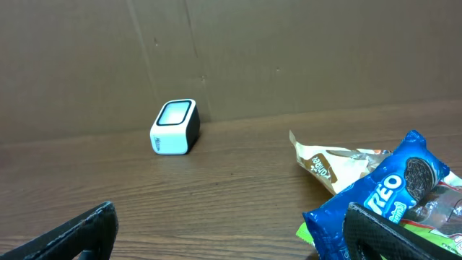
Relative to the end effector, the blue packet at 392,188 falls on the right.
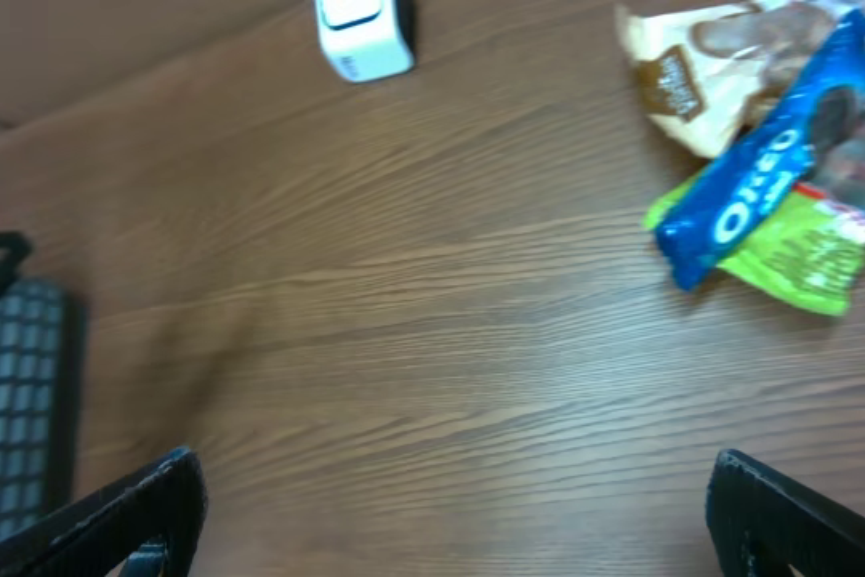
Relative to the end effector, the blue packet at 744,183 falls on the right.
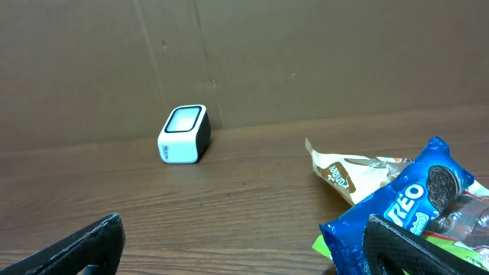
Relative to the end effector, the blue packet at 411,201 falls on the right.
